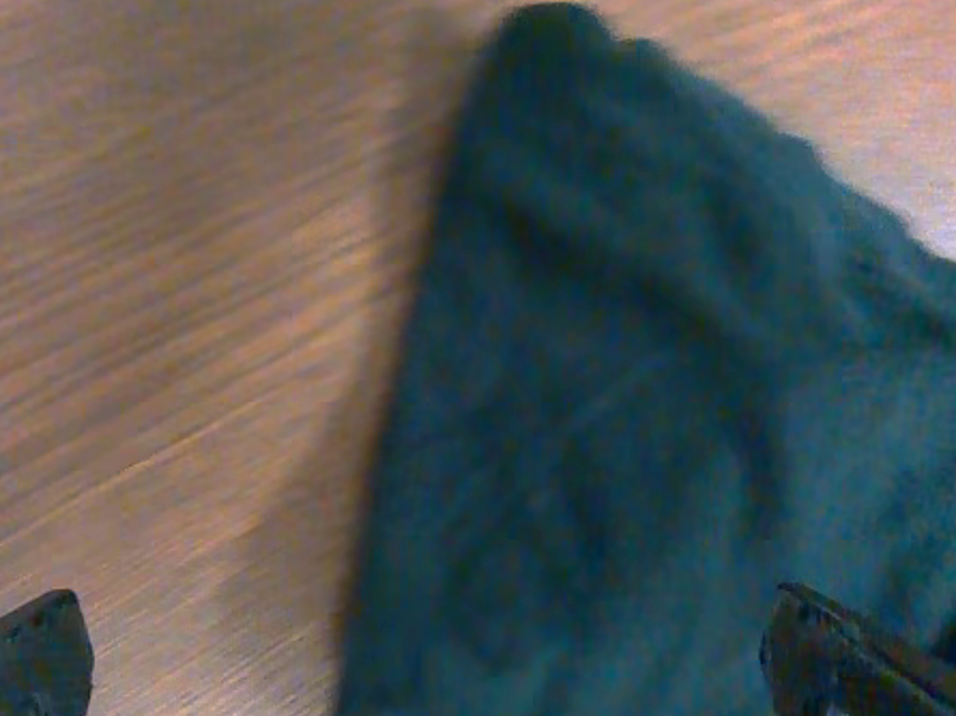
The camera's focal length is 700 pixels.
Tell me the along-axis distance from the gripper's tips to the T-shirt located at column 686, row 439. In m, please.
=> ~0.081m
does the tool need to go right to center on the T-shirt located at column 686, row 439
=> yep
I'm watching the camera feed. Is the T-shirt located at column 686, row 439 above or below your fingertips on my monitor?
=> above
